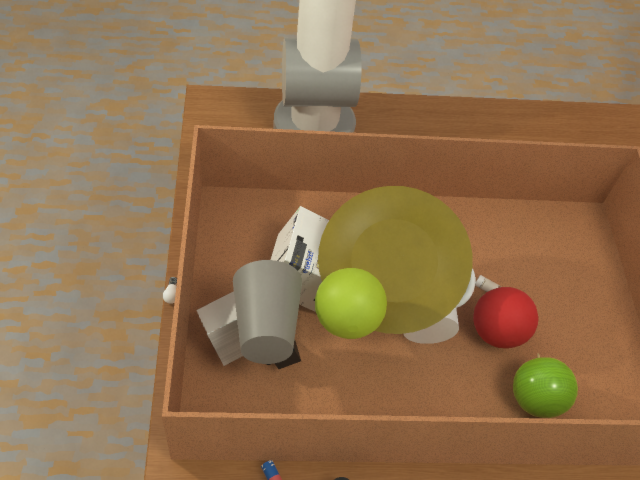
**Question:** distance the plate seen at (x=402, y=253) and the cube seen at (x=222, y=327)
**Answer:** 9.2 inches

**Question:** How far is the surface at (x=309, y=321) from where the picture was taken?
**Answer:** 37.7 inches

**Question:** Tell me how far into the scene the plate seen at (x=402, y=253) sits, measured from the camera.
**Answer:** 36.0 inches

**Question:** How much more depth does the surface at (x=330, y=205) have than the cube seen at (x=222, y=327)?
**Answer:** 8.3 inches

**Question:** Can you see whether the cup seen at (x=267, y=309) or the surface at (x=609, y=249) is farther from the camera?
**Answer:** the surface at (x=609, y=249)

